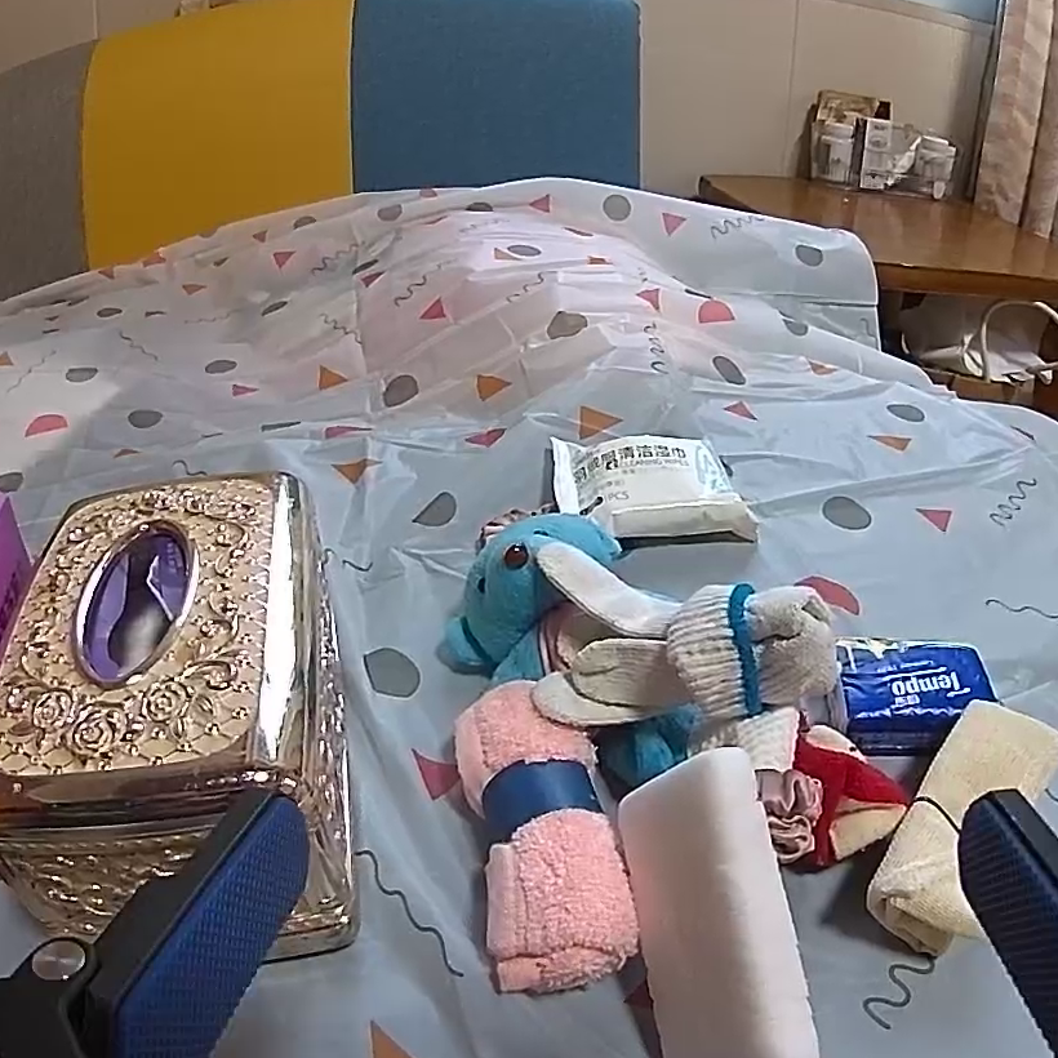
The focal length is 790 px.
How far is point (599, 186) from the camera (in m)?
0.81
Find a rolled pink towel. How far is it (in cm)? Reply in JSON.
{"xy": [541, 841], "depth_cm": 24.9}
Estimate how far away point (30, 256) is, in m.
0.80
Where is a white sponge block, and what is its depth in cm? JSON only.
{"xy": [715, 932], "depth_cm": 20.5}
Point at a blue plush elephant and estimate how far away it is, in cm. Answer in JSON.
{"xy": [527, 586], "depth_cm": 33.2}
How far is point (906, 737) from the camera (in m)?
0.33
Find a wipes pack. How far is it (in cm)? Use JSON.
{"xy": [649, 475], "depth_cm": 44.5}
